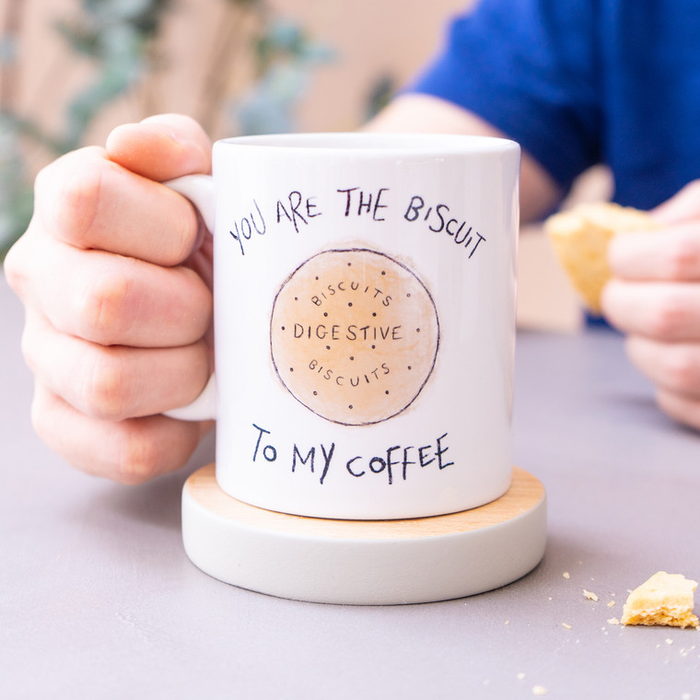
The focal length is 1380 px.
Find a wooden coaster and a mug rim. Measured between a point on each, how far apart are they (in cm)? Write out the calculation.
Wooden coaster: at (365, 547), depth ≈ 34.2 cm
Mug rim: at (375, 143), depth ≈ 39.8 cm
Difference in the image plane ≈ 10.9 cm
Depth difference = 39.8 - 34.2 = 5.6 cm
Total distance = √(difference in the image plane² + depth difference²) = √(10.9² + 5.6²) = 12.3 cm
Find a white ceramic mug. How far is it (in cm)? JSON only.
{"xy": [361, 321], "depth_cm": 34.2}
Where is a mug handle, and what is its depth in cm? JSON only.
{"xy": [207, 214], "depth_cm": 37.7}
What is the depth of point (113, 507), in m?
0.412
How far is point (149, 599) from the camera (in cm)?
34.9
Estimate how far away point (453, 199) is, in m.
0.346
